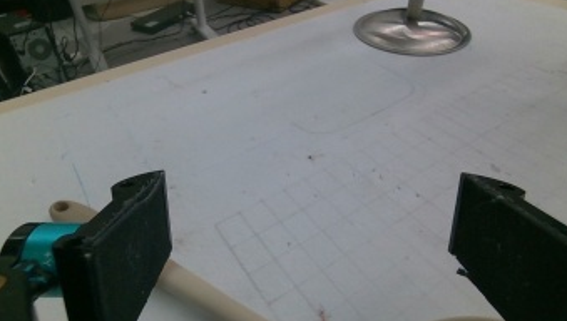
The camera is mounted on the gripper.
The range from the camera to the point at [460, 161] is 11.7in.
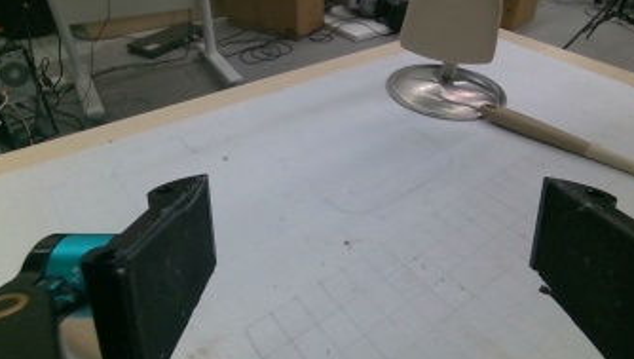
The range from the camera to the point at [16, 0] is 82.9in.
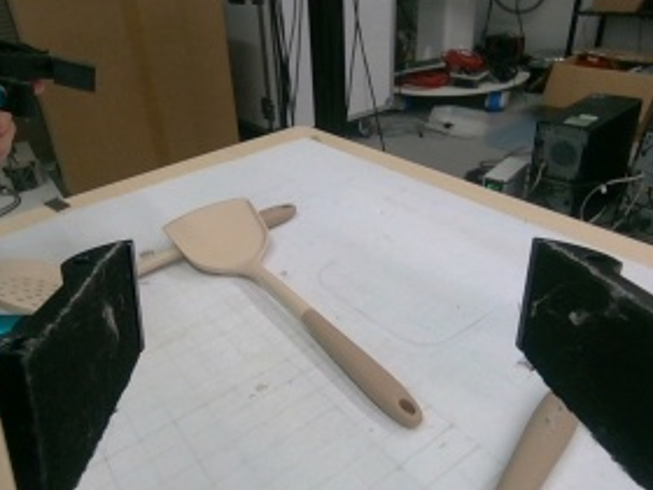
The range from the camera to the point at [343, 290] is 18.1in.
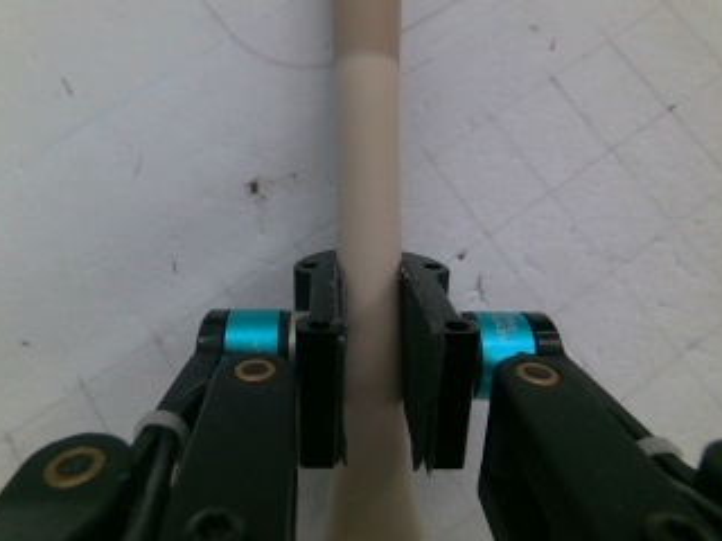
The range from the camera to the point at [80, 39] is 4.9in.
